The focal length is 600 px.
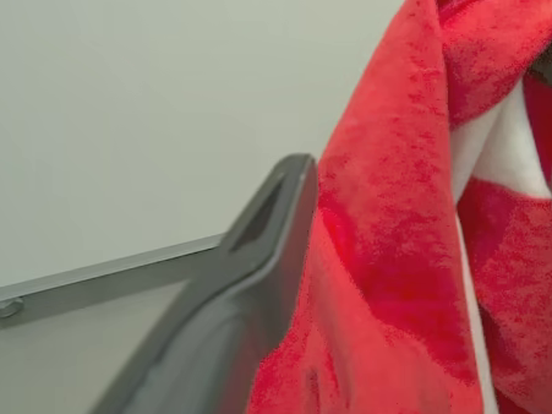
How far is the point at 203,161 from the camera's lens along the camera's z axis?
0.834 metres

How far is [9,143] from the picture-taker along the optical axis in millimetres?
754

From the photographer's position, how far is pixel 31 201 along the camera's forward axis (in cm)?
79.9

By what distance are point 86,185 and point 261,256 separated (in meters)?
0.755

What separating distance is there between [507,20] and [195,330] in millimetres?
106

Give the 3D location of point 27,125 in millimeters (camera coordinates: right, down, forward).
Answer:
(-276, -95, 748)

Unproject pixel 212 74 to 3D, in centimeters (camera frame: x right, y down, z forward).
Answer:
(-7.8, -16.8, 77.5)

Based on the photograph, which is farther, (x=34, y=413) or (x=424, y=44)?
(x=34, y=413)

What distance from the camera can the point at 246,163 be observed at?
2.800 feet

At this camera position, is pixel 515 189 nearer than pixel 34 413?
Yes

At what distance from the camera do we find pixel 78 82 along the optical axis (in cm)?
73.7

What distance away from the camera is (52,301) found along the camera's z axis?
94.2 cm

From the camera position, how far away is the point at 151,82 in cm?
75.9

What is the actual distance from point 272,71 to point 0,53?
11.82 inches

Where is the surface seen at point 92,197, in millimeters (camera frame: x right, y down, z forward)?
(-223, -14, 819)

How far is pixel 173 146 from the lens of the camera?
0.811 metres

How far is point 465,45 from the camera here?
0.137 metres

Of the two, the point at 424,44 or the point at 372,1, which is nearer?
the point at 424,44

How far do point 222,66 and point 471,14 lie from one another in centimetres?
65.6

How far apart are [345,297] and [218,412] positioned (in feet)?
0.172

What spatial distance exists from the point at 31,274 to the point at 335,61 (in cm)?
47.6
